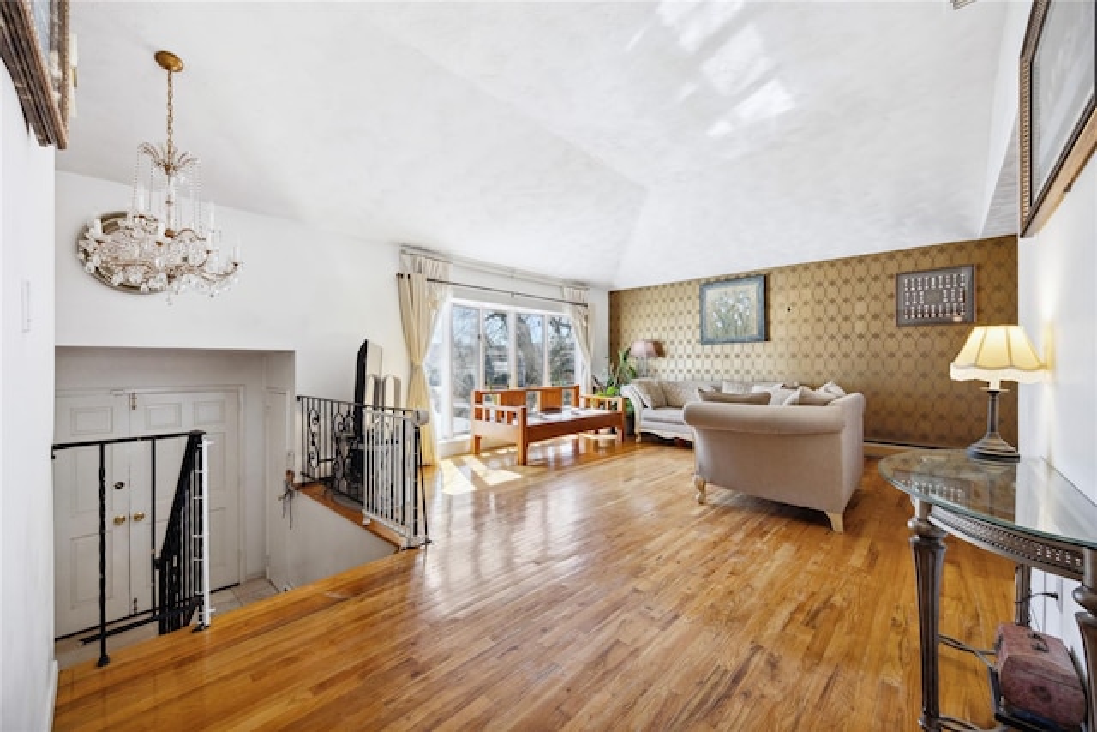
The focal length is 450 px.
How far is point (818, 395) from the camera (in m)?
3.658
